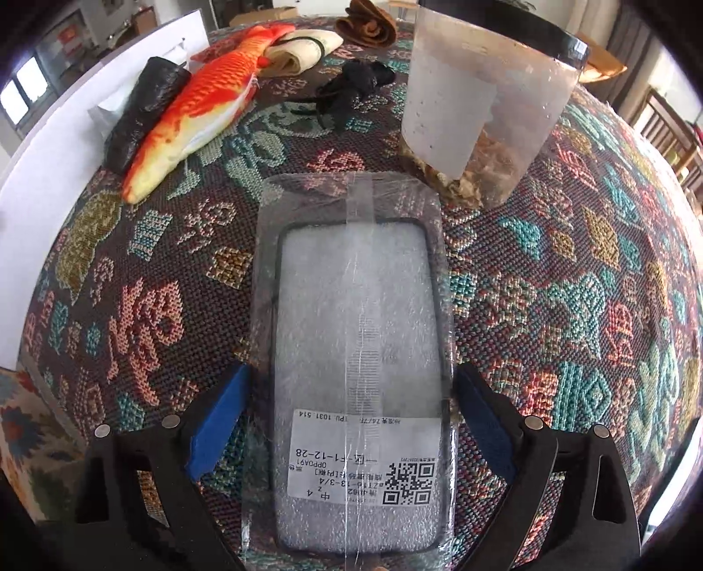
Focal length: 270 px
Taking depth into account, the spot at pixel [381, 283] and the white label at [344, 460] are 0.078m apart.
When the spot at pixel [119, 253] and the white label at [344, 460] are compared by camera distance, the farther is the spot at pixel [119, 253].
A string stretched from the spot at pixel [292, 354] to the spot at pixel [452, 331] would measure 0.071m.
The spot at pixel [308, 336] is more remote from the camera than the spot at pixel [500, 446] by 0.049m.
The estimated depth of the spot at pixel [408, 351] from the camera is 0.111m.
